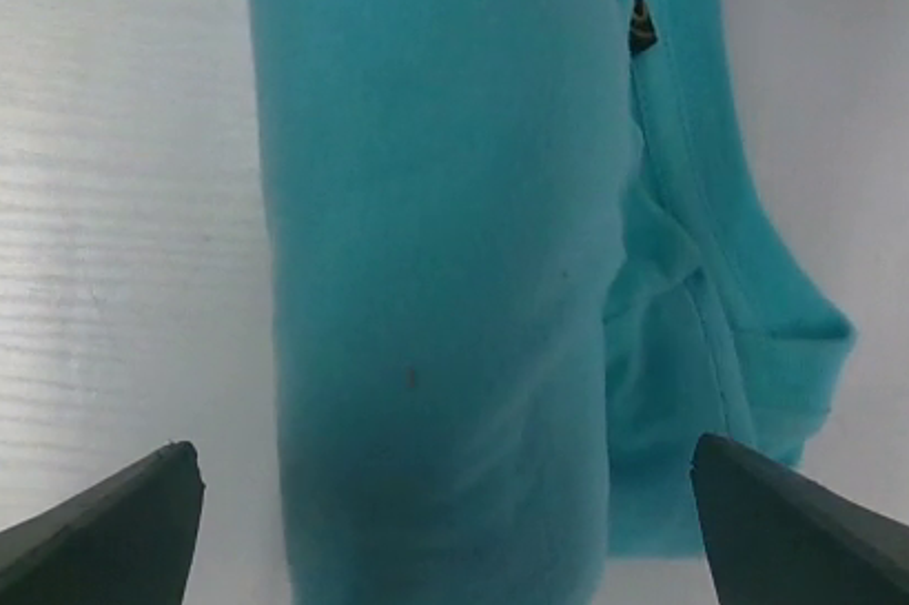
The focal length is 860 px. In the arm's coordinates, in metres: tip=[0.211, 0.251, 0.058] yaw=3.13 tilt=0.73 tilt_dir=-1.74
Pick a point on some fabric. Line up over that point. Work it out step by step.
Fabric: pixel (502, 384)
Spot straight below the gripper: (441, 458)
Error right in the picture ≈ 0.007 m
Error up in the picture ≈ 0.017 m
Picture right, in the arm's axes = (cos(yaw), sin(yaw)) = (cos(3.13), sin(3.13)) = (-1.000, 0.012)
Picture up, in the arm's axes = (-sin(yaw), cos(yaw)) = (-0.012, -1.000)
Move = error right × picture right + error up × picture up = 0.007 × (-1.000, 0.012) + 0.017 × (-0.012, -1.000) = (-0.007, -0.017) m
Goal = tip + move = (0.211, 0.251) + (-0.007, -0.017) = (0.204, 0.234) m
Length of the move = √((-0.007)² + (-0.017)²) = 0.018 m
Already lined up (within 0.02 m)? 0.018 < 0.02, so yes
